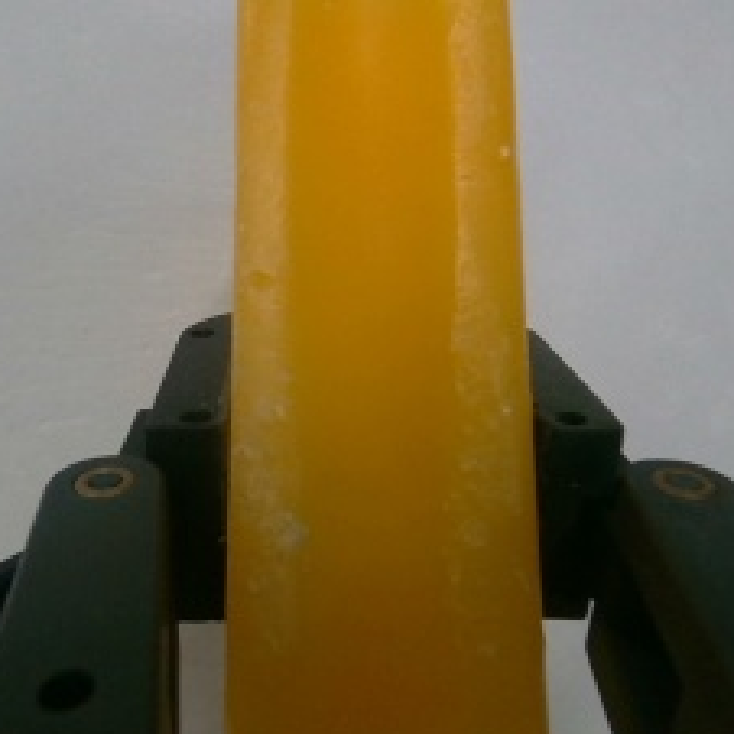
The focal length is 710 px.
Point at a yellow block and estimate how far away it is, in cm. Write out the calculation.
Pixel: (381, 527)
Edges: (235, 389), (527, 389)
Apparent size = 527 - 235 = 292 px
Actual size ~ 3.2 cm
Depth = focal length * actual size / apparent size = 710 * 3.2 / 292 = 7.8 cm
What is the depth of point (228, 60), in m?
0.143
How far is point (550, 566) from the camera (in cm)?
8.5
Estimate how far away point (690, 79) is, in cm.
15.3
